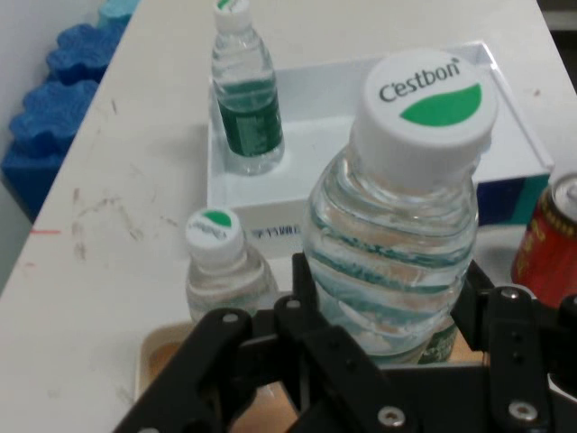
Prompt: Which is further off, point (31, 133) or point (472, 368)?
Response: Point (31, 133), it's more distant.

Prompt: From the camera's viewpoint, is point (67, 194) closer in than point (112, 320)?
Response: no

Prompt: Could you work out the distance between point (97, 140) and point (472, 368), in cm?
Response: About 61.8 cm apart.

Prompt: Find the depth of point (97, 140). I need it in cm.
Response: It's 66.0 cm away.

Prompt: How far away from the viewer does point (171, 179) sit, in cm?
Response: It's roughly 60.4 cm from the lens.

